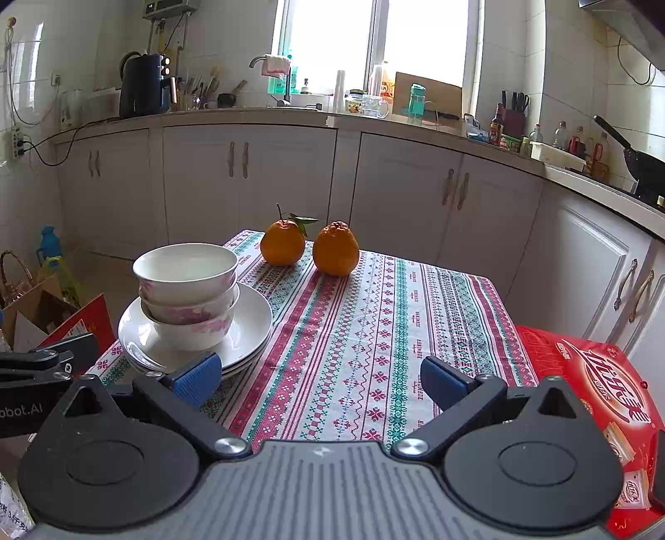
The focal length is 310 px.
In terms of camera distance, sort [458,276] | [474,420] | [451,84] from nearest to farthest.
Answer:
[474,420] < [458,276] < [451,84]

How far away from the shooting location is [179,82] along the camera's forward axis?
53.40 inches

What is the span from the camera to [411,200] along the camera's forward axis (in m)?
1.110

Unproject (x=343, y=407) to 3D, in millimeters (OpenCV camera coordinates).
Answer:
(23, 127, 306)

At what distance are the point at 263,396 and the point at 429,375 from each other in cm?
22.5

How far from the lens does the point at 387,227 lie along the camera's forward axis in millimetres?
1178

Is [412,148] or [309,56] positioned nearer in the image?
[412,148]

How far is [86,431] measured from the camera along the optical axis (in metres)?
0.048

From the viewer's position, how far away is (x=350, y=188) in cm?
112.3

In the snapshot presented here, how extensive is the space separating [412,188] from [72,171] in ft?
5.738

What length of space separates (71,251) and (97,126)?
756 mm

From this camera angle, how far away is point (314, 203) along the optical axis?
1174mm

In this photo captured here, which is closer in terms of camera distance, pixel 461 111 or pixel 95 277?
pixel 461 111

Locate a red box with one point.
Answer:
(594, 399)

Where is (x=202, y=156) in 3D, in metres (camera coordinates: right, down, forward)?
(-0.491, -0.529, 1.127)

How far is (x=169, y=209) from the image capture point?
4.149 ft

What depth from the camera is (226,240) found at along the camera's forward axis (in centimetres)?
130.5

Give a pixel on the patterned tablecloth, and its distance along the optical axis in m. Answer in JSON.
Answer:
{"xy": [366, 332], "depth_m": 0.421}

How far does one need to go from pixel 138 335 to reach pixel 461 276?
1.958 feet
